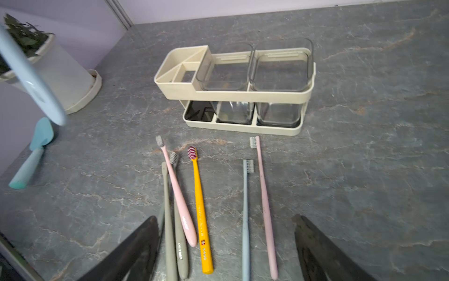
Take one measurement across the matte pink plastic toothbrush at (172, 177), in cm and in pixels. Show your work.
Real size ≈ 18.3 cm
Opposite edges: (159, 135), (194, 246)
Size in the image = √((194 - 159)² + (246 - 135)²) = 116 px
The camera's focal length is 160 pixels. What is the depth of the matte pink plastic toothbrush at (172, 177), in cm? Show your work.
Distance = focal length · real size / size in the image = 160 · 18.3 / 116 = 25.2 cm
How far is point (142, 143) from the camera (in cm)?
34.9
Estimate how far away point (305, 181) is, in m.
0.236
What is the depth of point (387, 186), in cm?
20.9
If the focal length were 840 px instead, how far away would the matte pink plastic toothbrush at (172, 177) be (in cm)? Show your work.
Distance = focal length · real size / size in the image = 840 · 18.3 / 116 = 132.5 cm
